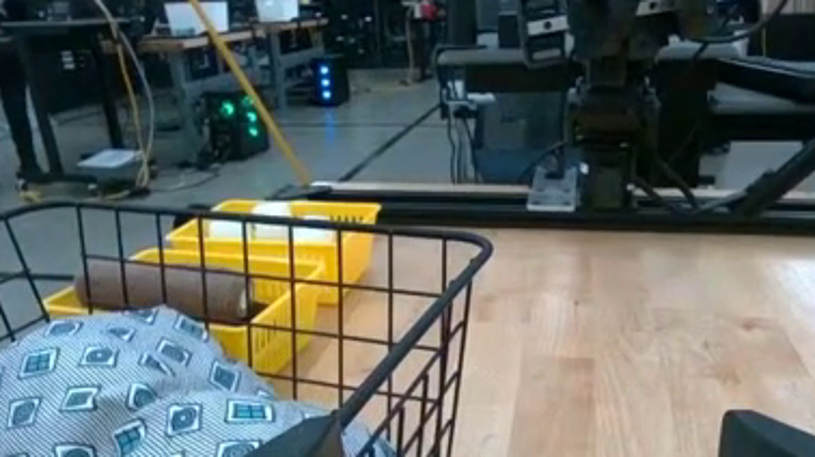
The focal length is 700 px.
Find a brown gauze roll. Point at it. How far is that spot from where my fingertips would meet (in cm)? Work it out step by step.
Where the fingertips would meet: pixel (534, 434), depth ≈ 11.0 cm
Brown gauze roll: pixel (111, 272), depth ≈ 45.2 cm
Forward = object depth - fingertip depth = 45.2 - 11.0 = 34.2 cm
Right of the fingertips ≈ -24.3 cm
Down from the fingertips ≈ -4.5 cm
Total distance = √(forward² + right² + down²) = √(34.2² + (-24.3)² + (-4.5)²) = 42.2 cm
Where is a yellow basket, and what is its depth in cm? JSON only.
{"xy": [307, 251], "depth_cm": 55.9}
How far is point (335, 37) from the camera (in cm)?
592.5
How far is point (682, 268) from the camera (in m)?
0.648
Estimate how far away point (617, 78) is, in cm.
66.8
